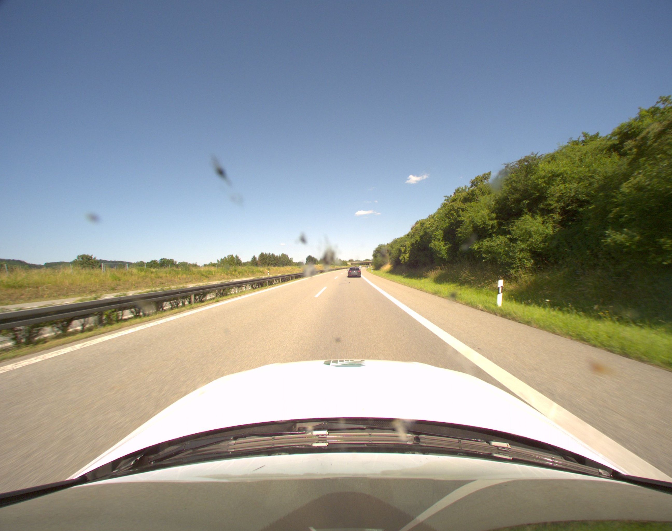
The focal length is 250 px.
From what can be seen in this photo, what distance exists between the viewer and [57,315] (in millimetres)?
5355

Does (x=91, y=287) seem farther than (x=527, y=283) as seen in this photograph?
Yes

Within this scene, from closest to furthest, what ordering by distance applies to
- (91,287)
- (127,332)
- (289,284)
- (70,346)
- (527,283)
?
(70,346), (127,332), (527,283), (289,284), (91,287)

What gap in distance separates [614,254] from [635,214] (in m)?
2.10

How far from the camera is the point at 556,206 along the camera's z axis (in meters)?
12.8

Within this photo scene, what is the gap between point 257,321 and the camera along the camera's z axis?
6854 millimetres

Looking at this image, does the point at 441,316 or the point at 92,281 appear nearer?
the point at 441,316

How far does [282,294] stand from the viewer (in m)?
13.4

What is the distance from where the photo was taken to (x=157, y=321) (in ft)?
22.9

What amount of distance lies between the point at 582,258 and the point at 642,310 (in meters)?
3.78

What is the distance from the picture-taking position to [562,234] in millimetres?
11892

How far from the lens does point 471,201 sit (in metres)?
21.8

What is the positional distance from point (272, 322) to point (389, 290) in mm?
9560

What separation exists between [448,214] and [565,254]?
44.7 ft

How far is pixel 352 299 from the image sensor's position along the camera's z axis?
447 inches

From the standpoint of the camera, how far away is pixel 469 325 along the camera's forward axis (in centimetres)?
623

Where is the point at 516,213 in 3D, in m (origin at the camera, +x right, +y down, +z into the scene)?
(11.17, -3.15, 16.01)

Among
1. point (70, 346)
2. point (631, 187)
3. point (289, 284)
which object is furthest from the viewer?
point (289, 284)

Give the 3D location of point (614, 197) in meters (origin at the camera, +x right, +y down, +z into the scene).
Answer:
(8.67, -2.08, 7.96)

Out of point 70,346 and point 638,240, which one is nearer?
point 70,346

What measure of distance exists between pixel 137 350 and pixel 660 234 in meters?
13.1

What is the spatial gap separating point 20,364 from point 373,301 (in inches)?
365

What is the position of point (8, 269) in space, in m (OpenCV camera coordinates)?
(-27.09, 0.44, 20.53)
